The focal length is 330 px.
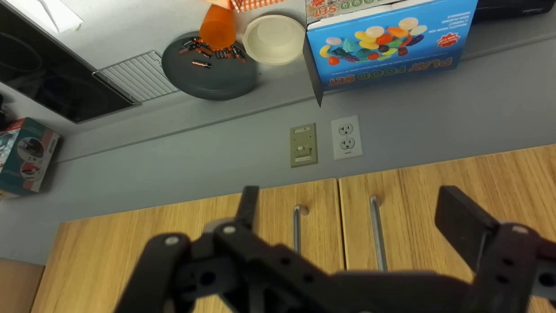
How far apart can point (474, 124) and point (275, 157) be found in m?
0.463

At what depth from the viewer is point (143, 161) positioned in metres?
1.060

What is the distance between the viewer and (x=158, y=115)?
110.7 centimetres

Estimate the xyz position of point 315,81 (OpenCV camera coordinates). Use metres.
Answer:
(0.080, -0.159, 0.696)

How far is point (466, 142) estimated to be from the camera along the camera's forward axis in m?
0.688

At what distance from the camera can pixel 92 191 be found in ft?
3.594

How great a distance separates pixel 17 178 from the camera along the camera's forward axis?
3.574 feet

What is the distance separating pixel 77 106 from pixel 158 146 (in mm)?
315

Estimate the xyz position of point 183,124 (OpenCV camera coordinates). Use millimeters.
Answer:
(-300, -101, 1046)

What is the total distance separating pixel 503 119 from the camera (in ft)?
2.216

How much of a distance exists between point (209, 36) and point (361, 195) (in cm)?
54.8

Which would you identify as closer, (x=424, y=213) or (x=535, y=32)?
(x=424, y=213)

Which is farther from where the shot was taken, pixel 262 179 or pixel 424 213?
pixel 262 179

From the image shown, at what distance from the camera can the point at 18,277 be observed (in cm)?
46.2

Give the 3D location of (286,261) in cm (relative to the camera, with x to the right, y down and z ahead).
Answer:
(0.2, 2.9, 9.2)

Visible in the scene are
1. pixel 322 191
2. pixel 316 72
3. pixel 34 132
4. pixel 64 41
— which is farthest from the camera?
pixel 34 132

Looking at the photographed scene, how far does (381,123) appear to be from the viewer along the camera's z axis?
779 mm

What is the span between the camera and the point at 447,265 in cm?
28.8

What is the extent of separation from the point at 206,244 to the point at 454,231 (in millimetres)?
105

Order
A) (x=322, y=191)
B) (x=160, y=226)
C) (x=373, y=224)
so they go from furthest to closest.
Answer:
(x=160, y=226)
(x=322, y=191)
(x=373, y=224)

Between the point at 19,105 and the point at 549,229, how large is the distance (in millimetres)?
1376

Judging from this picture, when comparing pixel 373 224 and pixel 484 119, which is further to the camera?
pixel 484 119

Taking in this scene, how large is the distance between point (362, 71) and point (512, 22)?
0.368 m
